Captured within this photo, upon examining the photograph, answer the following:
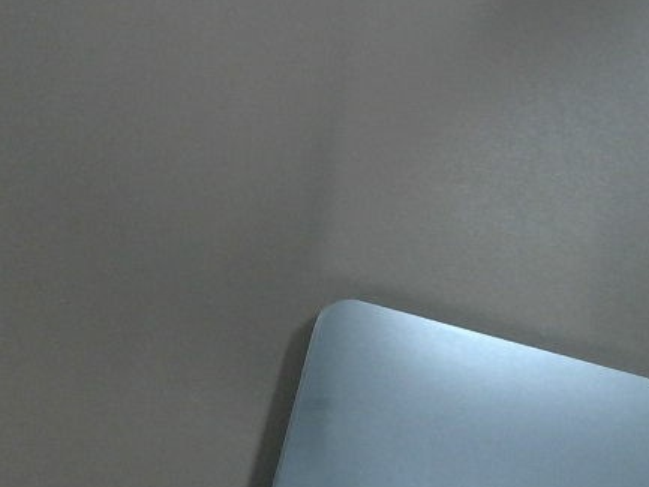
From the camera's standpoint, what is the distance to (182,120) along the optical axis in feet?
0.779

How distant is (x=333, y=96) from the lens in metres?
0.247

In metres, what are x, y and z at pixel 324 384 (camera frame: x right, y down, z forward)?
(0.000, 0.044, 0.221)

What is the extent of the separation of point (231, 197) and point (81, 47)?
0.072 metres

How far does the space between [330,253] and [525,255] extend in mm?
70

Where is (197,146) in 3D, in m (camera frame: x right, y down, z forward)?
(-0.043, -0.033, 0.236)

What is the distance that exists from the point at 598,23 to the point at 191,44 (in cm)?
16.1

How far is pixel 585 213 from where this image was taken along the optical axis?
0.828ft

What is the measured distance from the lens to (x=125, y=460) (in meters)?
0.214

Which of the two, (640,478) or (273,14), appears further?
(273,14)

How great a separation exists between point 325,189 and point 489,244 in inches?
2.40

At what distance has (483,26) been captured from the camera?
0.861 ft

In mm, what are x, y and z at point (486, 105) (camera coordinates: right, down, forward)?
(61, -52, 256)

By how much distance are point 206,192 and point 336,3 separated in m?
0.087

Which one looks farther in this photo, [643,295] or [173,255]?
[643,295]

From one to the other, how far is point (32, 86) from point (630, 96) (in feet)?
0.718

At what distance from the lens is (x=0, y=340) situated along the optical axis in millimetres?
216

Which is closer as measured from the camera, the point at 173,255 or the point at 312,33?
the point at 173,255

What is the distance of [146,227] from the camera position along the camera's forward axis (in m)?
0.228

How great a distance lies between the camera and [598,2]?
0.896ft

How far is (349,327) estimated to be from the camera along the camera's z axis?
22.5 cm
